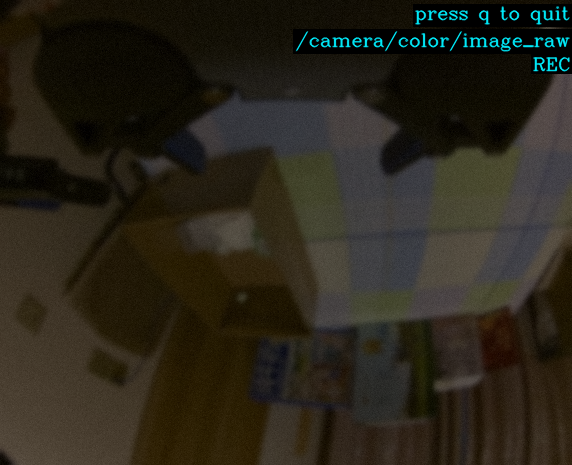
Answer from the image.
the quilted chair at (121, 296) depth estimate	73.4 centimeters
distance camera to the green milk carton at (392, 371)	56.6 centimeters
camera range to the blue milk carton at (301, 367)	67.4 centimeters
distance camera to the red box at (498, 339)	51.1 centimeters
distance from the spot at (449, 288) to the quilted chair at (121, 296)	95.0 centimeters
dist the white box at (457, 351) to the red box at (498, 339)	13.1 centimeters
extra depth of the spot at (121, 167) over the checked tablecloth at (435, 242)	39.6 centimeters
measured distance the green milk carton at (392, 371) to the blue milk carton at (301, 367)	24.8 centimeters
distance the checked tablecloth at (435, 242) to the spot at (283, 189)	29.1 centimeters
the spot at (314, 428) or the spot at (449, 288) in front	the spot at (449, 288)
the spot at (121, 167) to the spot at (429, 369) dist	118.7 centimeters
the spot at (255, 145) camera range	35.7 centimeters
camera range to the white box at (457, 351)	53.7 centimeters
